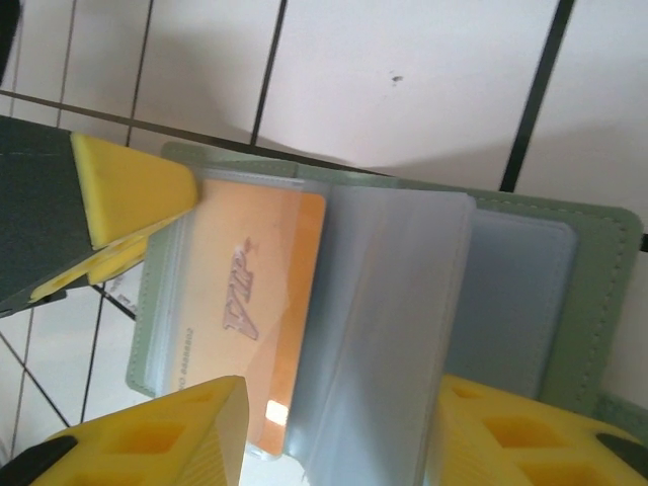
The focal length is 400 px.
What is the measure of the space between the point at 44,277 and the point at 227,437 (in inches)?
2.99

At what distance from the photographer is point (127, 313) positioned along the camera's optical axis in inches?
8.65

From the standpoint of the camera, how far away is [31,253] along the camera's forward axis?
0.112 meters

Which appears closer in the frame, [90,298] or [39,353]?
[90,298]

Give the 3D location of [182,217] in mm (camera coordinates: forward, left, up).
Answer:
(151, 53, 11)

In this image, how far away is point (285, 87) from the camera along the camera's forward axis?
0.501 feet

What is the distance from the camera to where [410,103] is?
122 millimetres

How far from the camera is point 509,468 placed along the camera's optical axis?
55 millimetres

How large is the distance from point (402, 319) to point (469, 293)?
0.072 ft

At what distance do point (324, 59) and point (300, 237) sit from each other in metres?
0.066

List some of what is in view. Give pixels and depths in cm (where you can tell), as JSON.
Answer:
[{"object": "orange card", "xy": [253, 304], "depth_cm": 13.5}, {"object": "raised clear sleeve", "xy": [395, 334]}]

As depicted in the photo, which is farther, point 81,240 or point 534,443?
point 81,240

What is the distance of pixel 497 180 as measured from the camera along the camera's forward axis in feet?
0.351

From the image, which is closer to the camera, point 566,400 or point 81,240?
point 566,400

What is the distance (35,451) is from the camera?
62 mm

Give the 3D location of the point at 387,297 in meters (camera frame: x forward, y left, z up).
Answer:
(0.099, -0.016, -0.012)

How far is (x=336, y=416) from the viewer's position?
0.353ft
